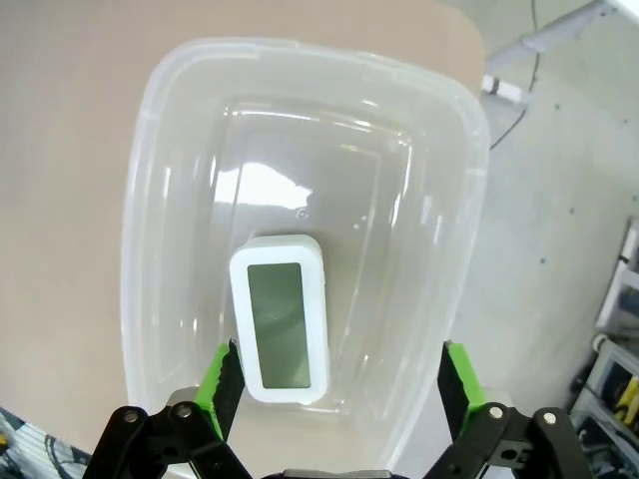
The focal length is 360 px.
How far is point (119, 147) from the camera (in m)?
0.287
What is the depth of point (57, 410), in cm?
36.0
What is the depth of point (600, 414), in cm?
114.2
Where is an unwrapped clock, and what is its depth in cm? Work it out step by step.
Pixel: (278, 317)
Endpoints: (237, 323), (325, 317)
Span in pixels = √((325 - 237)² + (323 - 317)²) = 88 px
Physical span ≈ 6.5 cm
Depth = focal length · physical span / span in pixels = 360 · 6.5 / 88 = 26.6 cm
